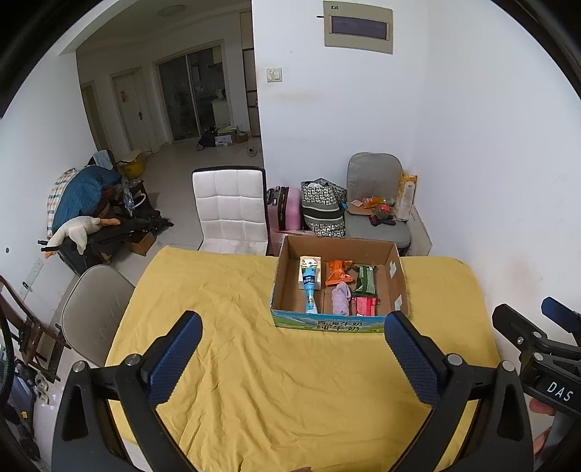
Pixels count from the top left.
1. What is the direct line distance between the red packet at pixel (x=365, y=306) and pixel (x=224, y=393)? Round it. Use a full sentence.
The straight-line distance between the red packet at pixel (x=365, y=306) and pixel (x=224, y=393) is 43 centimeters.
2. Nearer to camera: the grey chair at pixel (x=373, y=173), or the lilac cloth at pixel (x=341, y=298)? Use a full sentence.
Measured from the camera, the closer of the grey chair at pixel (x=373, y=173) and the lilac cloth at pixel (x=341, y=298) is the lilac cloth.
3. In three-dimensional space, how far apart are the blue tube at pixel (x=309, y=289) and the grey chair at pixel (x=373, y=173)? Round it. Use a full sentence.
The blue tube at pixel (x=309, y=289) and the grey chair at pixel (x=373, y=173) are 105 centimeters apart.
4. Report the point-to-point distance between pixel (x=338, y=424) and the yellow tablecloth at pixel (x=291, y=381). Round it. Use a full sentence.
A string stretched from pixel (x=338, y=424) to the yellow tablecloth at pixel (x=291, y=381) would measure 16 centimeters.
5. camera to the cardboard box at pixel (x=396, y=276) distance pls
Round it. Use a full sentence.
The cardboard box at pixel (x=396, y=276) lies at roughly 59 centimeters from the camera.
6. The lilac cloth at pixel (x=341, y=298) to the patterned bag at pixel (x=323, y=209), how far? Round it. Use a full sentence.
The distance separating the lilac cloth at pixel (x=341, y=298) and the patterned bag at pixel (x=323, y=209) is roughly 80 centimeters.
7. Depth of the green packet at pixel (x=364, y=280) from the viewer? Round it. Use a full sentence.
The camera depth at the green packet at pixel (x=364, y=280) is 61 centimeters.
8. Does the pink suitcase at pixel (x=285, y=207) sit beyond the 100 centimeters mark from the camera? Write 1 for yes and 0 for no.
1
